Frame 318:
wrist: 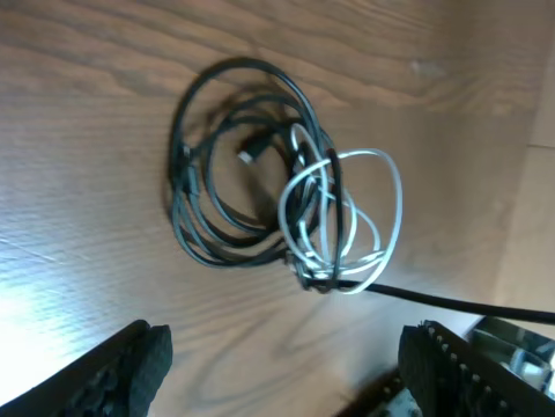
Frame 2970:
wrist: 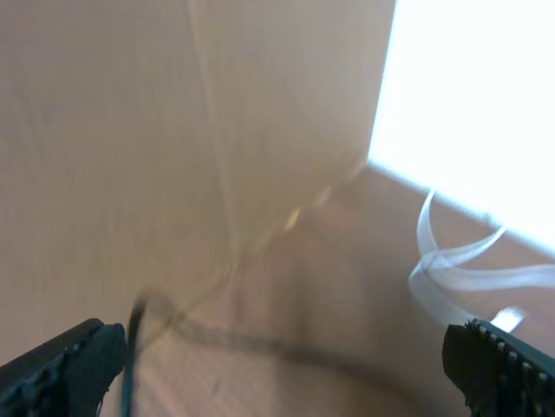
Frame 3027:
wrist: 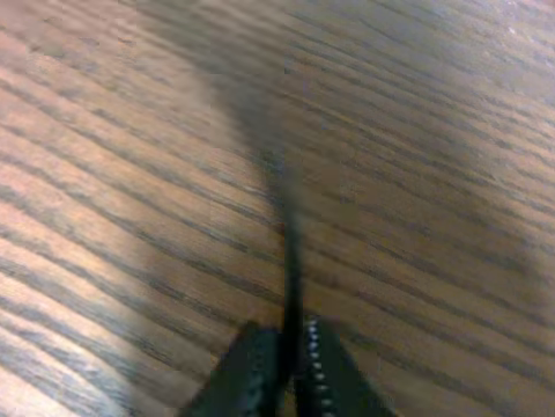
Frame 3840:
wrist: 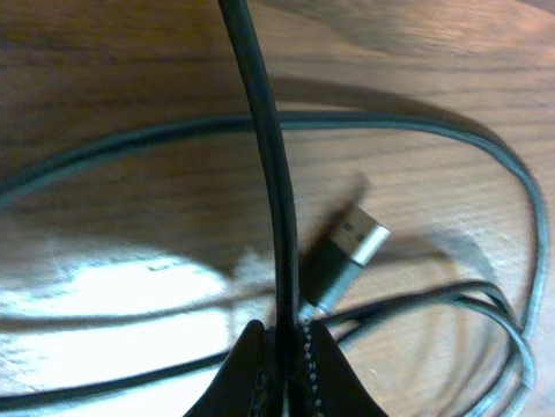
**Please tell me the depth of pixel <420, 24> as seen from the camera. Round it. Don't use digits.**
Nine centimetres

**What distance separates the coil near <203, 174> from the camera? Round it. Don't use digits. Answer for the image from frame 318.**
Twenty-five centimetres

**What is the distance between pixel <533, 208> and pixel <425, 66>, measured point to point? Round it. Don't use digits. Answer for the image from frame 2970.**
Eighteen centimetres

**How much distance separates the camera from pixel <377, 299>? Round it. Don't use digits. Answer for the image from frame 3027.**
Ten centimetres

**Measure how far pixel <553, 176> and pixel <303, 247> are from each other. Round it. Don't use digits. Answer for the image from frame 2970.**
Twenty-four centimetres

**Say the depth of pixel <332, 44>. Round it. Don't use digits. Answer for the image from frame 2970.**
Thirty-two centimetres

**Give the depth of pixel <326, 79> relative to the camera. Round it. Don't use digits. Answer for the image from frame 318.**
Thirty-one centimetres

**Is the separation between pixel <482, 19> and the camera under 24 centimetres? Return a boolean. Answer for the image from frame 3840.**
True

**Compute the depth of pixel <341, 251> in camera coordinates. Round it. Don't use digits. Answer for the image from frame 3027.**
Eleven centimetres

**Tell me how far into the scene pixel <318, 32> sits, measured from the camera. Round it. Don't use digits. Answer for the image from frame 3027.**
Twelve centimetres

